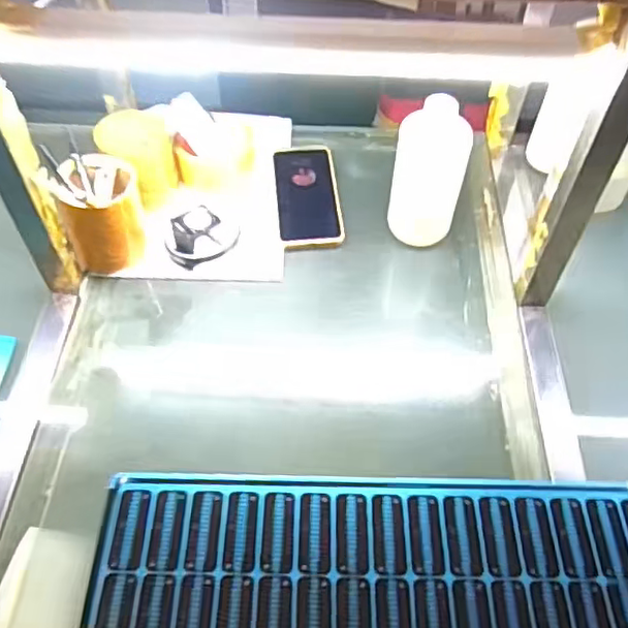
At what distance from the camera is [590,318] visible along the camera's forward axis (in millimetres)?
1244

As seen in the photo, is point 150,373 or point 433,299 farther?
point 433,299

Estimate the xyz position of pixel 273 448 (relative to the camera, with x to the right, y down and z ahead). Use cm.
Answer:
(-3.9, 13.0, 60.1)

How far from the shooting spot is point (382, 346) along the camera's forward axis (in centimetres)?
64.8

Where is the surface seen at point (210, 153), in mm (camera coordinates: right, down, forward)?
(-127, -197, 761)

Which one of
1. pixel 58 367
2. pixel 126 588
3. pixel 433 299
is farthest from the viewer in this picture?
pixel 433 299

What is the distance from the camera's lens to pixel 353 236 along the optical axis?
732 millimetres

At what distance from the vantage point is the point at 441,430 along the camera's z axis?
59.8 cm

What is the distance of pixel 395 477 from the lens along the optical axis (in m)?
0.572

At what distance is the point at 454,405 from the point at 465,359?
2.11 inches

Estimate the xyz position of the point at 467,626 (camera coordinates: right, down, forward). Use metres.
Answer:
(0.119, 0.241, 0.480)

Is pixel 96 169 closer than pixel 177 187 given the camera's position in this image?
Yes

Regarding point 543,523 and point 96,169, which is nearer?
point 543,523

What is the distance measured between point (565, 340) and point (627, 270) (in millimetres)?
182

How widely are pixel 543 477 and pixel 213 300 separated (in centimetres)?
37.6

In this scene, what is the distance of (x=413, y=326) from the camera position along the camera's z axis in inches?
26.15

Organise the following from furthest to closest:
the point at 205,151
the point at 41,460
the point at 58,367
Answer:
1. the point at 205,151
2. the point at 58,367
3. the point at 41,460

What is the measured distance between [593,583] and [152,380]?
16.81 inches

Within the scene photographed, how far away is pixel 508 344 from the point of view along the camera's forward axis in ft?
2.108

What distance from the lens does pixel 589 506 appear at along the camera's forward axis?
0.540m

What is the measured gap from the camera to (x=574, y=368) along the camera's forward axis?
1.238 meters

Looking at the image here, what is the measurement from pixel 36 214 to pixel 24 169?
0.047 m

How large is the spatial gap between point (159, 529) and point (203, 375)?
0.157 m
